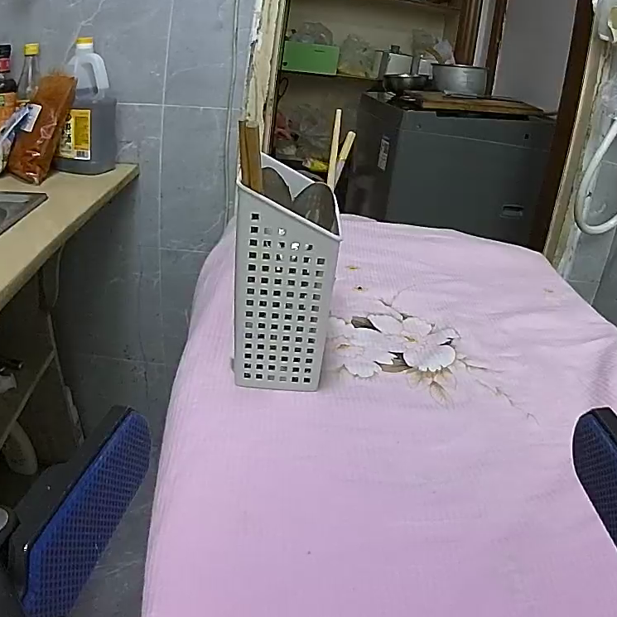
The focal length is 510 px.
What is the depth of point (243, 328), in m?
0.379
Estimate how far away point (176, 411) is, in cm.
36.3
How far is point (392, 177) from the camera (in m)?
1.391
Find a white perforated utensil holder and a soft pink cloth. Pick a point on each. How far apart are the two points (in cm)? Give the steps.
White perforated utensil holder: pixel (285, 255), depth ≈ 35.4 cm
Soft pink cloth: pixel (386, 573), depth ≈ 25.7 cm
Gap across the image ≈ 19.7 cm
Depth gap = 35.4 - 25.7 = 9.7 cm
Distance = sqrt(gap across the image^2 + depth gap^2) = sqrt(19.7^2 + 9.7^2) = 22.0 cm
